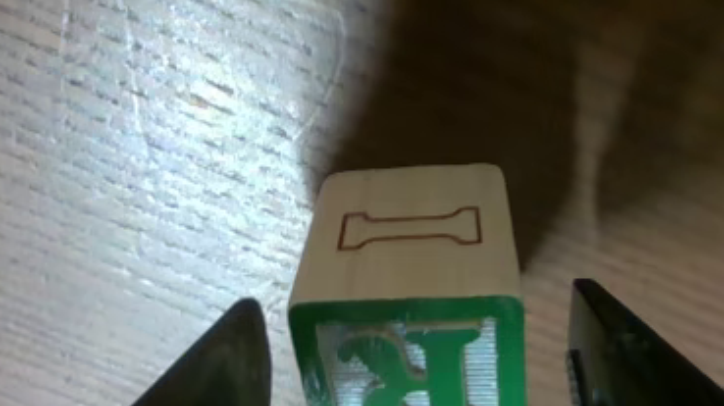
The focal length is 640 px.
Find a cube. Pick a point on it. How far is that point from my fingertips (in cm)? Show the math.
Where the fingertips would meet: pixel (398, 344), depth ≈ 9.5 cm
Cube: pixel (403, 303), depth ≈ 8.0 cm
Ahead = object depth - fingertip depth = 8.0 - 9.5 = -1.5 cm
Right of the fingertips ≈ 0.1 cm
Down from the fingertips ≈ -1.1 cm
Distance = √(ahead² + right² + down²) = √((-1.5)² + 0.1² + (-1.1)²) = 1.9 cm
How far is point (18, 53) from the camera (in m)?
0.10
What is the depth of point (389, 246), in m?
0.09
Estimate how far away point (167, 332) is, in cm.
12.5
